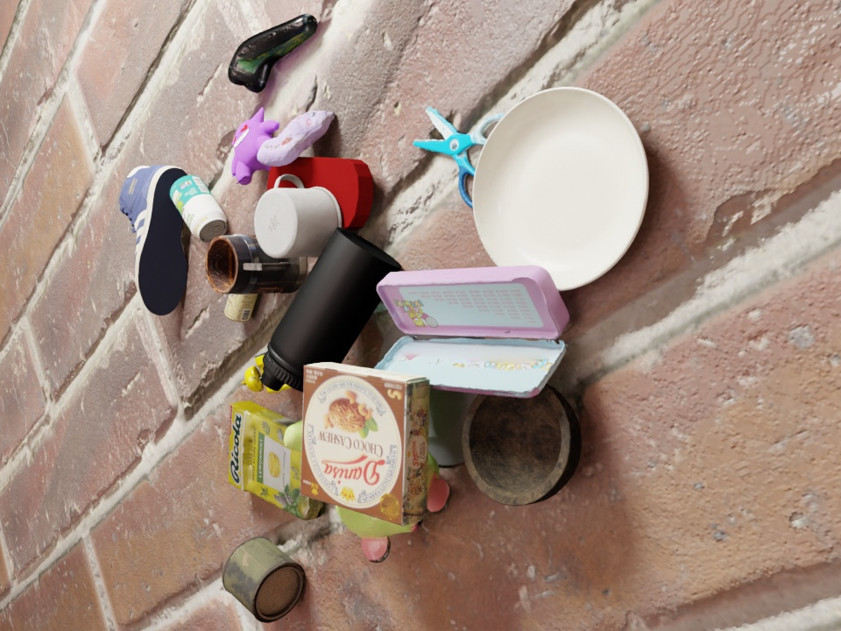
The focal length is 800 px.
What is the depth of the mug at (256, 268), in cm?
103.0
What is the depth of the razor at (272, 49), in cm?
103.9
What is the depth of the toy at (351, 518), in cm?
91.5
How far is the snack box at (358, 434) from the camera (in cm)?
82.9
